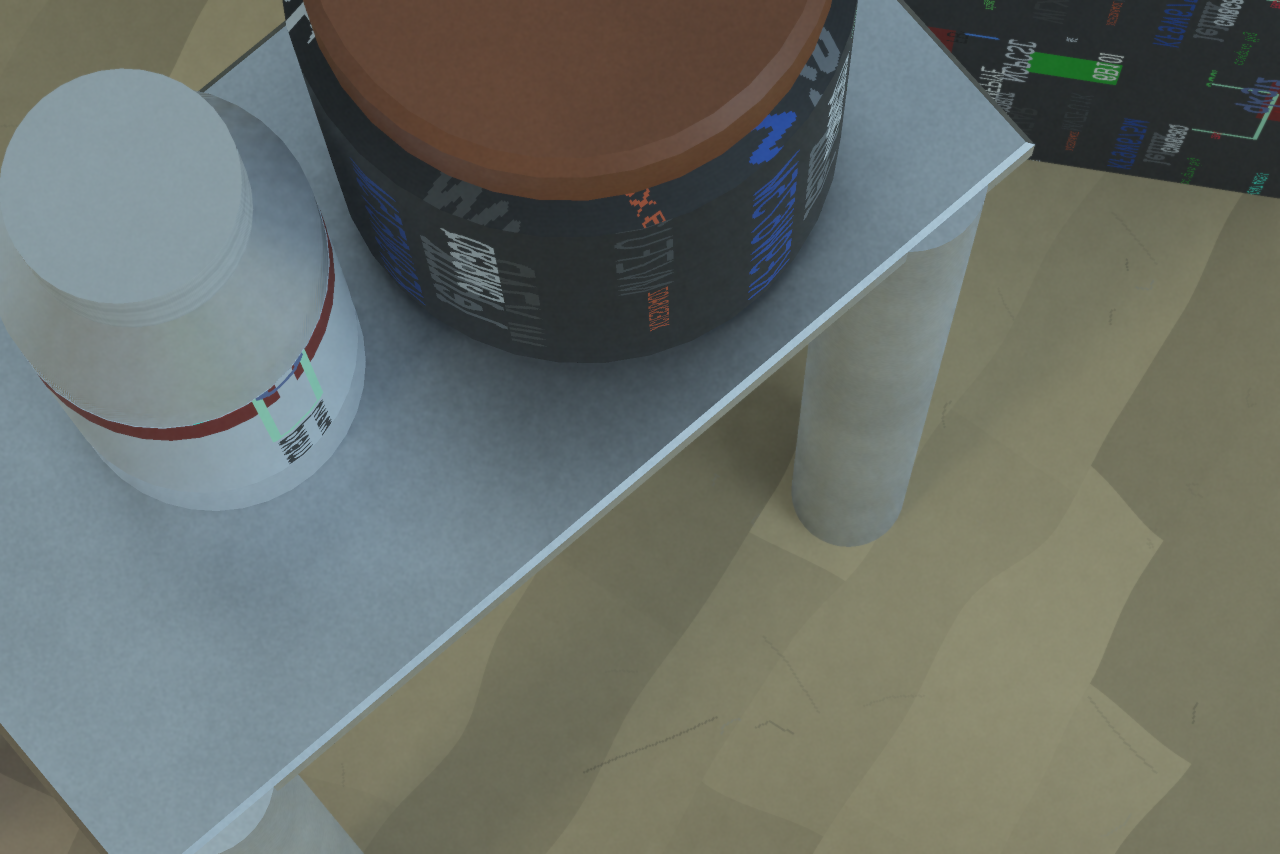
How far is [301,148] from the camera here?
60.6cm

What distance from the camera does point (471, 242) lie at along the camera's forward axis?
0.532 m

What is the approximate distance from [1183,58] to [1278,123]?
4.0 cm

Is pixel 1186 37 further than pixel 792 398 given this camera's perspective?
No

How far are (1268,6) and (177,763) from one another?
0.889 ft

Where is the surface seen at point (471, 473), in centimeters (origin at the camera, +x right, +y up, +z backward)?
(-2.5, -0.7, -59.6)

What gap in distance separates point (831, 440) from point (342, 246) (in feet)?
0.564

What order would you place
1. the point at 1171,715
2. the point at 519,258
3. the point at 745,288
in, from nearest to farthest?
the point at 519,258, the point at 745,288, the point at 1171,715

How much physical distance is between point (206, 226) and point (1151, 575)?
1.283 feet

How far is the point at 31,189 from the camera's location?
1.638ft

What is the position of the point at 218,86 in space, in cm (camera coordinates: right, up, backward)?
(-6.3, 5.1, -60.8)

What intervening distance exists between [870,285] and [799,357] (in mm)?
257

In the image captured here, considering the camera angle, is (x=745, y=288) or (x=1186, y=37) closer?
(x=745, y=288)

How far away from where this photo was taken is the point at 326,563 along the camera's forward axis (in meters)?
0.593

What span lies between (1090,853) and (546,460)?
0.912 ft

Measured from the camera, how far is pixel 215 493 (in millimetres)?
582

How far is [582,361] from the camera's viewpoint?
1.942 feet

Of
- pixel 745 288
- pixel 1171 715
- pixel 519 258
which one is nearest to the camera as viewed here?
pixel 519 258

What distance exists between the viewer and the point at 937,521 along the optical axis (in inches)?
33.58

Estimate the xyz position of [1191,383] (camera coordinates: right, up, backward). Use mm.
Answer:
(117, 9, -858)

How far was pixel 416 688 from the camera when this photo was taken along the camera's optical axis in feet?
2.780

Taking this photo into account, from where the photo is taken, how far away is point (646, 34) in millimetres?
504
